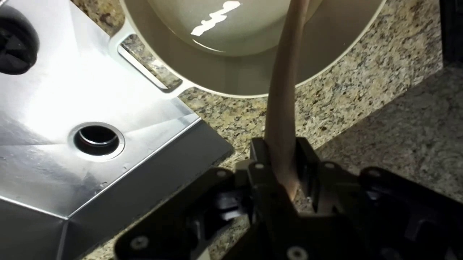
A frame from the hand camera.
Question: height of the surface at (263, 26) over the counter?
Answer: about 1.7 centimeters

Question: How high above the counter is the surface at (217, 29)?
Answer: about 1.6 centimeters

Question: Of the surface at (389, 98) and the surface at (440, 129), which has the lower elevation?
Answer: the surface at (389, 98)

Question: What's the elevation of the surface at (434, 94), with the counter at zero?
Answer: about 3.9 centimeters

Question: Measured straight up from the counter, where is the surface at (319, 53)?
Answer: about 8.6 centimeters

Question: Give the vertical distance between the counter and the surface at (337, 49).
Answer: about 10.0 centimeters

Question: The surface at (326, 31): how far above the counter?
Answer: about 6.9 centimeters

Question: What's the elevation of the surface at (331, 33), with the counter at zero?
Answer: about 7.7 centimeters

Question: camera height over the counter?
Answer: about 33.9 centimeters

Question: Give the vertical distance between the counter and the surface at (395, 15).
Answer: about 0.0 centimeters

